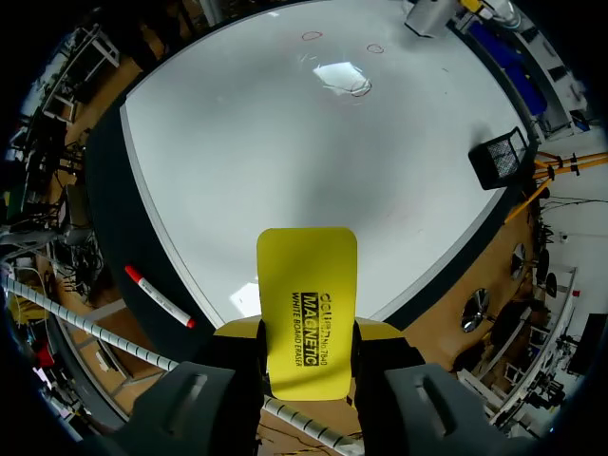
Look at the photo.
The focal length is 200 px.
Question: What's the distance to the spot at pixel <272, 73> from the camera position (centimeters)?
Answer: 21.9 cm or so.

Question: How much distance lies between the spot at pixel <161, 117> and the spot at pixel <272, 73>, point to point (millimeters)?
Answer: approx 184 mm

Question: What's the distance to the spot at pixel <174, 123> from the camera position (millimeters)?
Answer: Estimated at 213 mm.

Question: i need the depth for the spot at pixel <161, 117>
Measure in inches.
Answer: Close to 8.3 in.

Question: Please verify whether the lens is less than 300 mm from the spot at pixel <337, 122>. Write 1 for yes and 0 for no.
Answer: 1

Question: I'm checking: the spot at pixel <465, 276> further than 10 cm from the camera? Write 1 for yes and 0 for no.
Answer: 1

